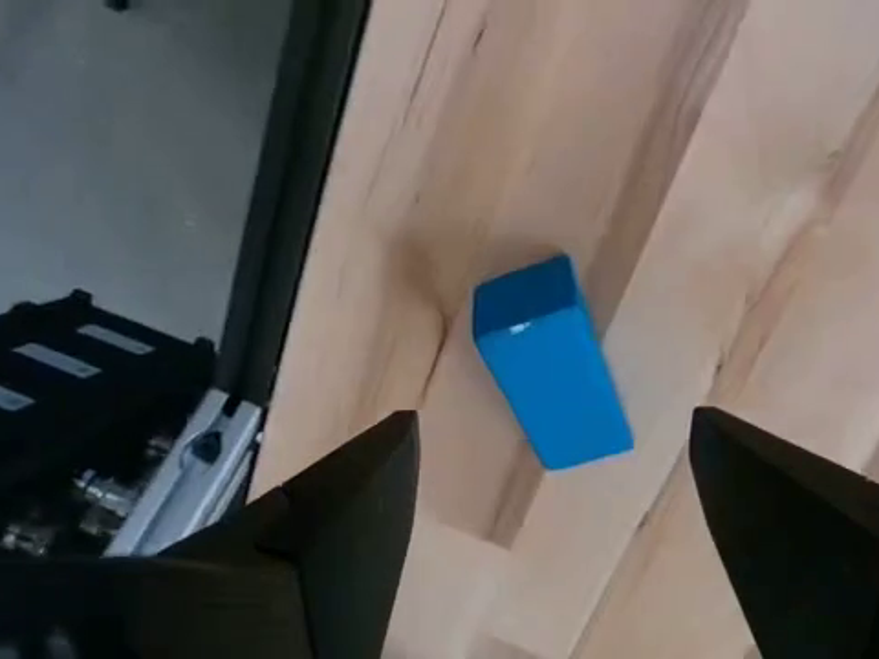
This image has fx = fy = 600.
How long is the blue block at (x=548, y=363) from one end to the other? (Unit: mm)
Around 63 millimeters
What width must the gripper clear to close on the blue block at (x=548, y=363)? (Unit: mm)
Around 30 millimeters
